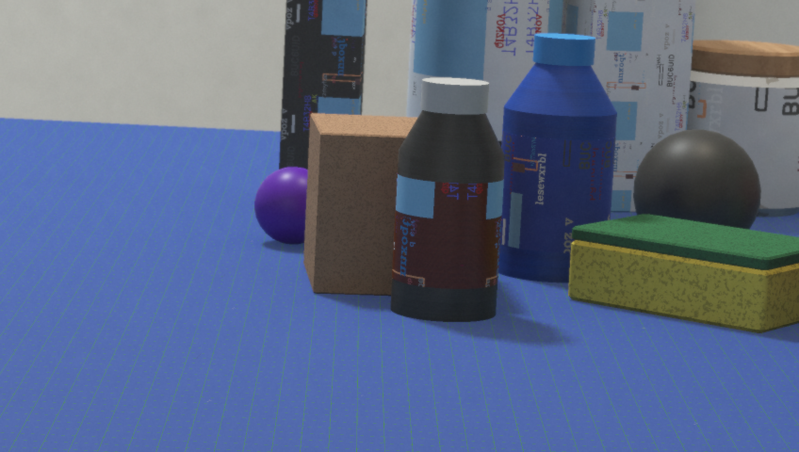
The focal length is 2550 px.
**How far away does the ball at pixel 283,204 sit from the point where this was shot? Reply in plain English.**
The depth of the ball at pixel 283,204 is 1.293 meters.

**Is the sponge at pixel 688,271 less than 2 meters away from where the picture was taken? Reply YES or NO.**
YES

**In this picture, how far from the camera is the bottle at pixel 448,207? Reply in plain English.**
Along the camera's viewing axis, the bottle at pixel 448,207 is 1.122 meters out.

